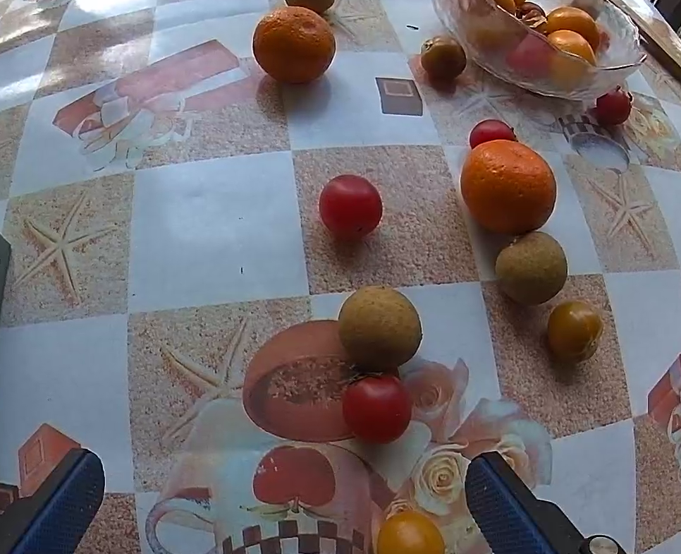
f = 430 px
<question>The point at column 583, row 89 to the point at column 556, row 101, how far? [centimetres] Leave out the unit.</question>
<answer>3.0</answer>
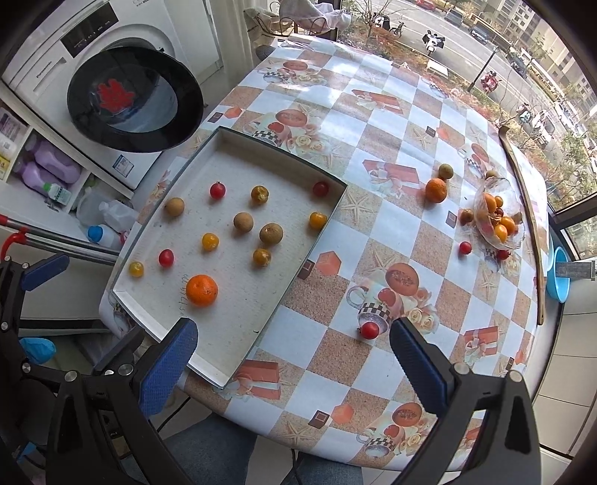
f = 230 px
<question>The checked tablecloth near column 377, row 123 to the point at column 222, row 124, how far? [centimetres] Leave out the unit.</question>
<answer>26.3</answer>
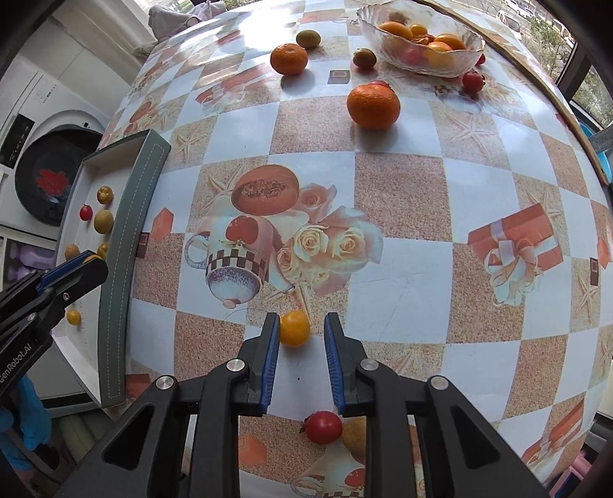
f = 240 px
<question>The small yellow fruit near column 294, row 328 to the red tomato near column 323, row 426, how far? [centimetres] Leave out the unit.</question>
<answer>6.3</answer>
